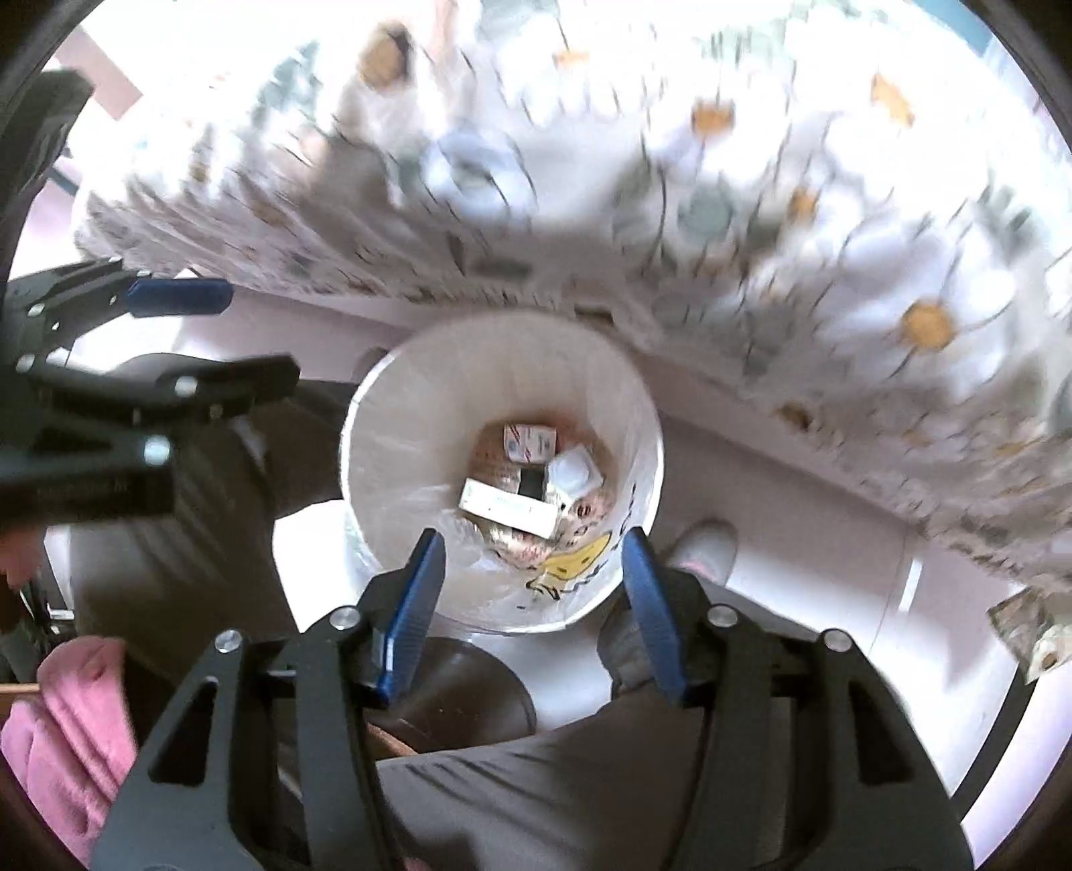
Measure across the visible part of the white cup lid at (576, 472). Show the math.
Physical size ≈ 6.7 cm
Edges: (548, 488), (594, 462)
Size in pixels = √((594 - 548)² + (488 - 462)²) = 53 px
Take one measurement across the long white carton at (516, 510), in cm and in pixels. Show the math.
Physical size ≈ 12.1 cm
Edges: (462, 492), (556, 524)
Size in pixels = √((556 - 462)² + (524 - 492)²) = 99 px
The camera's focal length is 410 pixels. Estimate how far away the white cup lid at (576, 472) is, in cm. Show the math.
Distance from the camera = focal length × physical size / size in pixels = 410 × 6.7 / 53 = 51.8 cm
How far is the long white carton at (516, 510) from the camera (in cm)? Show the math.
Distance from the camera = focal length × physical size / size in pixels = 410 × 12.1 / 99 = 50.1 cm
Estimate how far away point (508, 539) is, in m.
0.52
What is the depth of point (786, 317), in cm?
11.9
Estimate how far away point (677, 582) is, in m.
0.09
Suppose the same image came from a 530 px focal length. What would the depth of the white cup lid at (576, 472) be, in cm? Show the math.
Distance from the camera = focal length × physical size / size in pixels = 530 × 6.7 / 53 = 67.0 cm
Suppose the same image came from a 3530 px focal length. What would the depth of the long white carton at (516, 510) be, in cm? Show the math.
Distance from the camera = focal length × physical size / size in pixels = 3530 × 12.1 / 99 = 431.4 cm
